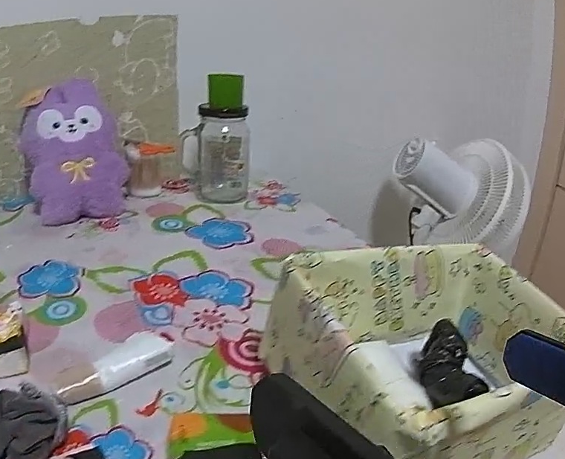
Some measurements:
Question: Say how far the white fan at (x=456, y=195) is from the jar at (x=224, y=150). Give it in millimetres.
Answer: 463 millimetres

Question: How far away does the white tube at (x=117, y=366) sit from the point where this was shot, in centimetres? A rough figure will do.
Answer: 30 centimetres

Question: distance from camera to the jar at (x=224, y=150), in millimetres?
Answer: 641 millimetres

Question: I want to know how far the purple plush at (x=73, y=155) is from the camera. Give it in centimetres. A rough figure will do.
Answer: 56 centimetres

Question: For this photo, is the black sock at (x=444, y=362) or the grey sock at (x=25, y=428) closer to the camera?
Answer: The grey sock

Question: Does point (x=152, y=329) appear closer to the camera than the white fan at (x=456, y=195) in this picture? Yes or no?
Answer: Yes

